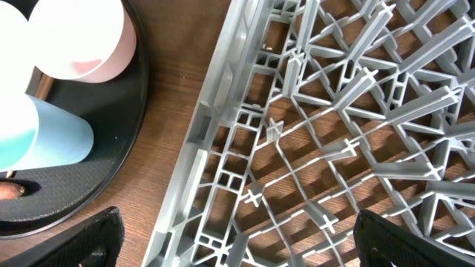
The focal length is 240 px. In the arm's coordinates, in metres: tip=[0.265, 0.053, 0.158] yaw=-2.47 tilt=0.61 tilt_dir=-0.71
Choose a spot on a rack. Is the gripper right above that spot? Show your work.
Rack: pixel (335, 111)
Going straight down, the gripper lands at: (255, 192)
Gap right in the picture ≈ 0.083 m
Gap up in the picture ≈ 0.082 m
Picture right, in the arm's axes = (cos(yaw), sin(yaw)) = (cos(-2.47), sin(-2.47)) = (-0.783, -0.622)
Picture up, in the arm's axes = (-sin(yaw), cos(yaw)) = (0.622, -0.783)
Move = gap right × picture right + gap up × picture up = 0.083 × (-0.783, -0.622) + 0.082 × (0.622, -0.783) = (-0.014, -0.116) m
Target = tip + move = (0.265, 0.053) + (-0.014, -0.116) = (0.251, -0.063) m
Length of the move = √((-0.014)² + (-0.116)²) = 0.117 m
Lined up (within 0.02 m)? 0.117 ≥ 0.02, so no
